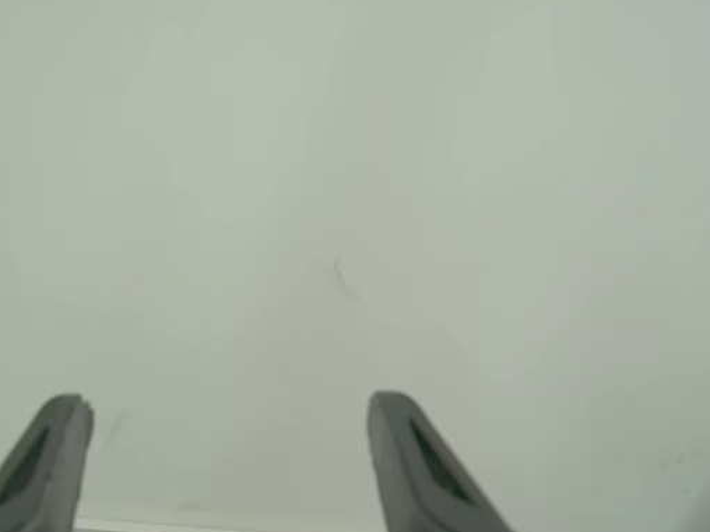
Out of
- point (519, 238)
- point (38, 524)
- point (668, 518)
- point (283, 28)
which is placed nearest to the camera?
point (38, 524)

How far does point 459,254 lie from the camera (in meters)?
0.622

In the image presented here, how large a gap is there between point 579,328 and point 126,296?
409 millimetres

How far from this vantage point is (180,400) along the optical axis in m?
0.634

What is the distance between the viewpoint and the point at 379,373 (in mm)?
650

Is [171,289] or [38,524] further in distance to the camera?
[171,289]

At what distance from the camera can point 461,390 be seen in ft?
2.194

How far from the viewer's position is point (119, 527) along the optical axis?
0.673 meters

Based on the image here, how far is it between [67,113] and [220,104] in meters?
0.124

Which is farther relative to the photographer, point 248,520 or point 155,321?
point 248,520

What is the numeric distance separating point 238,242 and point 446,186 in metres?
0.178

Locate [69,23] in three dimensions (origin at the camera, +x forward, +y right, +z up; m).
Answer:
(0.518, -0.218, 0.189)

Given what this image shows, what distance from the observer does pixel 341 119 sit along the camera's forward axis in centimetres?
57.1

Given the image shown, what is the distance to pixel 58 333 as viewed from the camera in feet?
1.952

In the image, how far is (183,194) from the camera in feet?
1.878

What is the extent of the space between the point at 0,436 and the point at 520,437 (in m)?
0.520

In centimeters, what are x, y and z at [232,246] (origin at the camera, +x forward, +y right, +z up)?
(59.2, -10.5, 1.8)

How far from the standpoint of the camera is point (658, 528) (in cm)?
75.7

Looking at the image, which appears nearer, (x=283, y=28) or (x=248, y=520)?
(x=283, y=28)

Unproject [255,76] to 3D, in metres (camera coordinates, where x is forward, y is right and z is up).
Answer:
(0.551, -0.079, 0.148)

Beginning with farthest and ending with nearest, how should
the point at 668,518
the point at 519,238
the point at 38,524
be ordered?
the point at 668,518 > the point at 519,238 > the point at 38,524

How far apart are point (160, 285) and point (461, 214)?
0.871ft

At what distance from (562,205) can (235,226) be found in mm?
272
